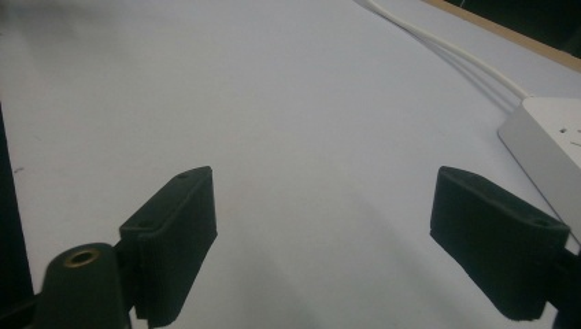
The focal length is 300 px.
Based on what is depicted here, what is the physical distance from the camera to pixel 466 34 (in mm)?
361

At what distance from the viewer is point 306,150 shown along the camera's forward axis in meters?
0.21

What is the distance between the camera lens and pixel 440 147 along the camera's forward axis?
0.745 feet

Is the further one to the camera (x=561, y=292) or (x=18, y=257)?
(x=18, y=257)

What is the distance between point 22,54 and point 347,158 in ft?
0.98

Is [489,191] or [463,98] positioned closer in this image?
[489,191]

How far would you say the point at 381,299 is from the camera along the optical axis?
0.15m

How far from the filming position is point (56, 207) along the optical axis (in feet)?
0.54

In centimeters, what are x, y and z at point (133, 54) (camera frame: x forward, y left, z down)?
(28.0, 14.8, -10.4)

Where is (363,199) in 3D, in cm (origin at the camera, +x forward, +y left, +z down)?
(18.9, -4.7, 2.2)

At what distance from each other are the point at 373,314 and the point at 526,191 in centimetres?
14.8

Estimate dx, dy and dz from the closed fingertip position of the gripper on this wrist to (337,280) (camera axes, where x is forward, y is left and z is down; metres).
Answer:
(0.040, -0.016, 0.053)

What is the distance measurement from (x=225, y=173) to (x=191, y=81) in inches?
4.33

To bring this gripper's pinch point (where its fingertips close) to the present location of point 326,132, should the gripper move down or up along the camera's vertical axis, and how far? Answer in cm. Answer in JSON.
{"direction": "up", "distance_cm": 3.1}

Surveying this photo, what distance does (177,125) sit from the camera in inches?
8.65

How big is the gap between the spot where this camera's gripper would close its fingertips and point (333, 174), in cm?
9.0

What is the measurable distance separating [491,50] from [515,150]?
18.1cm

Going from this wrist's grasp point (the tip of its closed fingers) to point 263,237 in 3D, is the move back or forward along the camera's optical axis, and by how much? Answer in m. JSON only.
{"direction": "forward", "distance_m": 0.053}

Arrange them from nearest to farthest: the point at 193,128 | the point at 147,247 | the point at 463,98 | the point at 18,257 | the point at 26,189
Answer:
the point at 147,247
the point at 18,257
the point at 26,189
the point at 193,128
the point at 463,98

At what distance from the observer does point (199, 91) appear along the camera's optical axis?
0.25 metres

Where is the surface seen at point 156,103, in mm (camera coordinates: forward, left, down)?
(234, 105, -48)

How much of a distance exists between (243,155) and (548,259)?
0.17 m

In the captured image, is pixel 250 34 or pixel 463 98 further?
pixel 250 34

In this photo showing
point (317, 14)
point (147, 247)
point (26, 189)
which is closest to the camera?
point (147, 247)

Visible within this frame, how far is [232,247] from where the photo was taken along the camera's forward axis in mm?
160

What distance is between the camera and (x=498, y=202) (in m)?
0.07

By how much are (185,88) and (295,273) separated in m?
0.18
